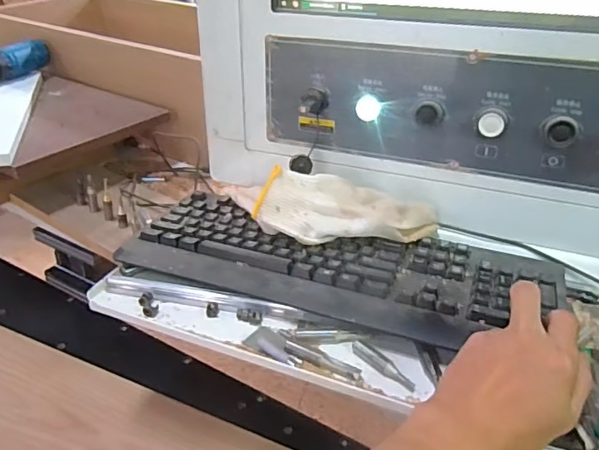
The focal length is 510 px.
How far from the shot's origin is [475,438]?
1.086 ft

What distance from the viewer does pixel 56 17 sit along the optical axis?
127.5 centimetres

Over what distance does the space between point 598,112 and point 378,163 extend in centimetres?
22.3

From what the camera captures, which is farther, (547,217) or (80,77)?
(80,77)

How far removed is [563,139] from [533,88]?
2.31 inches

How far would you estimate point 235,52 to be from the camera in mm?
600

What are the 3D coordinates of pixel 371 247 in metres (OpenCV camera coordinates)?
(0.078, 0.024, 0.555)

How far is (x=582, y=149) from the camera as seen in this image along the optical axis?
0.507 m

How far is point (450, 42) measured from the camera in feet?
1.688

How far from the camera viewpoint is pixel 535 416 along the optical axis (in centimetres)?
35.0

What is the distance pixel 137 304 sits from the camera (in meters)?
0.518

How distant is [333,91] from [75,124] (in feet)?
1.527

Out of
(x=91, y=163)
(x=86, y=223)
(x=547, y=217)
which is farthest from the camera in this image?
(x=91, y=163)

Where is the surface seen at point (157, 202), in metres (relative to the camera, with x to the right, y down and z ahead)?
(-0.218, -0.034, 0.785)

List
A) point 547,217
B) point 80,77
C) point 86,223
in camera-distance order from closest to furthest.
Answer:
point 547,217 < point 86,223 < point 80,77

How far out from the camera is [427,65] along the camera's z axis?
1.739 ft

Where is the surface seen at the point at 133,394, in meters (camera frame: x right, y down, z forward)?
(-0.209, 0.214, 0.648)

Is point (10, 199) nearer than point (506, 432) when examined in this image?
No

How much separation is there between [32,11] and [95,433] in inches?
42.04

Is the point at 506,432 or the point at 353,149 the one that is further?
the point at 353,149

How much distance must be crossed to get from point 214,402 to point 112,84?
0.655 meters

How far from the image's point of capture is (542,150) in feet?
1.716

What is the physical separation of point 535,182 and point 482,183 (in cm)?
5.3
